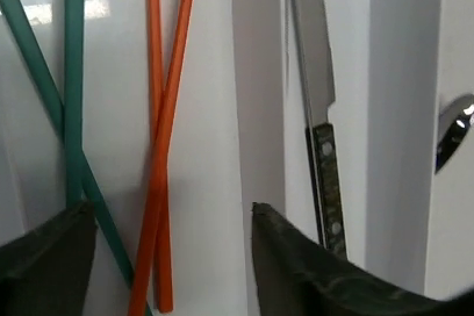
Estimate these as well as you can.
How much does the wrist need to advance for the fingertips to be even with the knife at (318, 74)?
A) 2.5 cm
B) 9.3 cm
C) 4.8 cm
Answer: B
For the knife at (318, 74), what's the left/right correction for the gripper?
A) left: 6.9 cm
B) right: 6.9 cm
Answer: B
